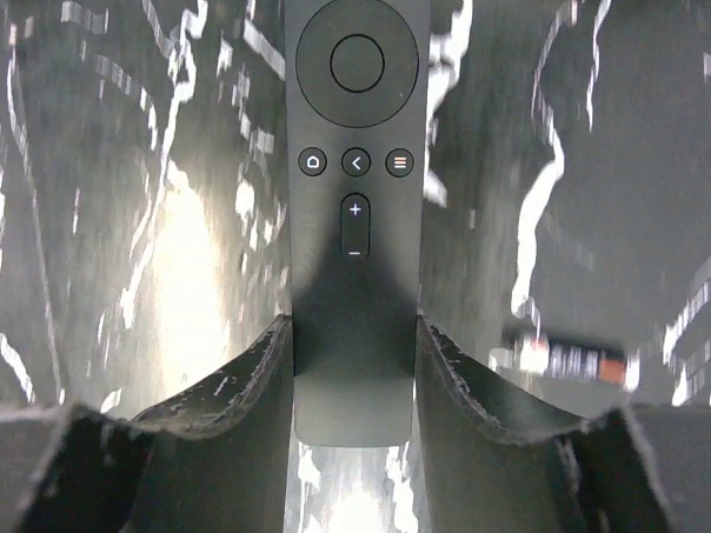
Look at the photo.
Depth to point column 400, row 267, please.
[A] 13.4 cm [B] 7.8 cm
[A]
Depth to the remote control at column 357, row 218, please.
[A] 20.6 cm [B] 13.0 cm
[B]
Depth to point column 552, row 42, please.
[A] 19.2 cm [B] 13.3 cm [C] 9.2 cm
[B]
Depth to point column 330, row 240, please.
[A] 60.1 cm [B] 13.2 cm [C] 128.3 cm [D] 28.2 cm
[B]
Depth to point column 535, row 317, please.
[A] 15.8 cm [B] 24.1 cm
[A]
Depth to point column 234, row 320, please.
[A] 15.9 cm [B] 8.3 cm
[A]
